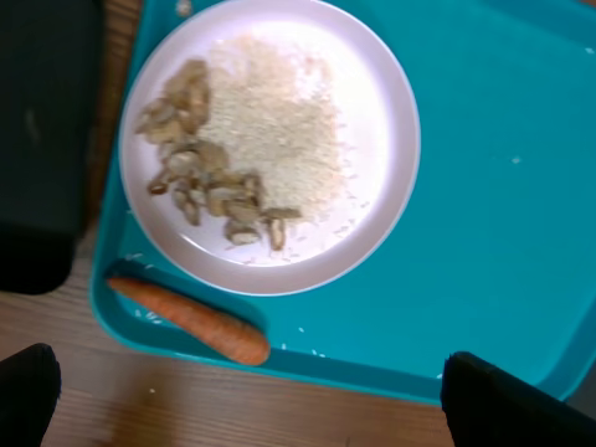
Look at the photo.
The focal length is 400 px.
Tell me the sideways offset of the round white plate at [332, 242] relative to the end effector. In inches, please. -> Should be 2.3 in right.
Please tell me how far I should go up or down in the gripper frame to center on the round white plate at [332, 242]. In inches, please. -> Move 2.7 in down.
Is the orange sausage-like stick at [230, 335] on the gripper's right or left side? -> For the orange sausage-like stick at [230, 335], it's left.
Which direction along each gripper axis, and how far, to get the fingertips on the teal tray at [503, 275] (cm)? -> Move the gripper 20.2 cm right, 10.5 cm down and 20.0 cm forward.
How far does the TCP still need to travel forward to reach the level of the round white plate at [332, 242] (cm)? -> 18.5 cm in the pointing direction.
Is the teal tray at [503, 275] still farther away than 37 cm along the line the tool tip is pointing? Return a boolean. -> false
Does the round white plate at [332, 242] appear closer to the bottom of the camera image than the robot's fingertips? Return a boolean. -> False.
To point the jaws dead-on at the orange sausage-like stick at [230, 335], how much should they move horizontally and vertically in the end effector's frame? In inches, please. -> Move 0.6 in left and 4.8 in down.
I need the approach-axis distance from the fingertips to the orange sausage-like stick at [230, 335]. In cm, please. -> 15.0 cm.
